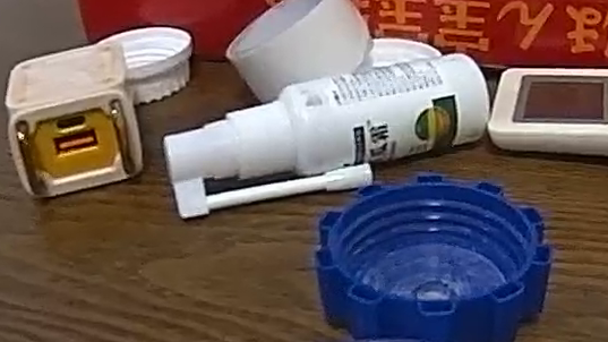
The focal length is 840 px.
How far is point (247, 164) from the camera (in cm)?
23.2
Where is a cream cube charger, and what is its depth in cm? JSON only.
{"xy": [76, 124], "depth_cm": 23.5}
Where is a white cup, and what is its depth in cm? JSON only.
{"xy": [300, 44], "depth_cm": 25.5}
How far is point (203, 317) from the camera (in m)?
0.200
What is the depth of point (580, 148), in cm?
24.9
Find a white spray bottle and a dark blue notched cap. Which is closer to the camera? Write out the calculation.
White spray bottle: pixel (331, 127), depth ≈ 23.3 cm
Dark blue notched cap: pixel (435, 271), depth ≈ 19.4 cm
Comparison: 19.4 < 23.3
Answer: dark blue notched cap
